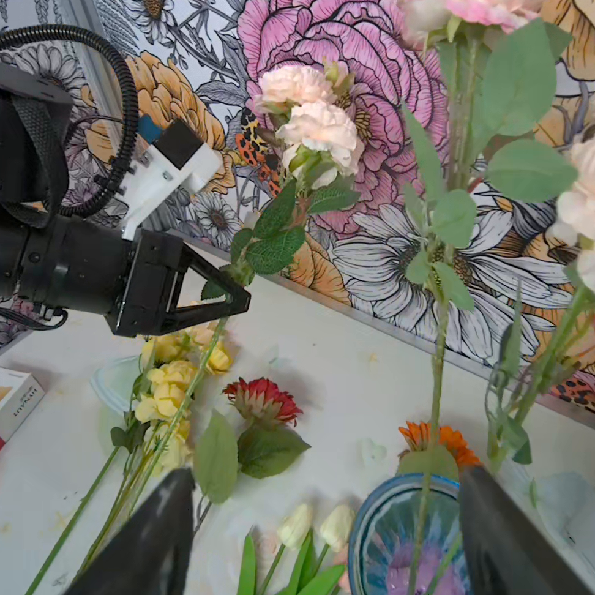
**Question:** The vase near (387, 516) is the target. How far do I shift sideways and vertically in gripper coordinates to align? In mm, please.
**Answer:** 40 millimeters to the right; 187 millimeters down.

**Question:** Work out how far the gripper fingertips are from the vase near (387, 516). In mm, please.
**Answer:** 221 millimeters.

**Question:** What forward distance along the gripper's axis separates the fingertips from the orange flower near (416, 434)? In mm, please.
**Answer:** 277 millimeters.

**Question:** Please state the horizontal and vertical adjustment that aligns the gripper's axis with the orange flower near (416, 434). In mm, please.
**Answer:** 102 millimeters to the right; 307 millimeters down.

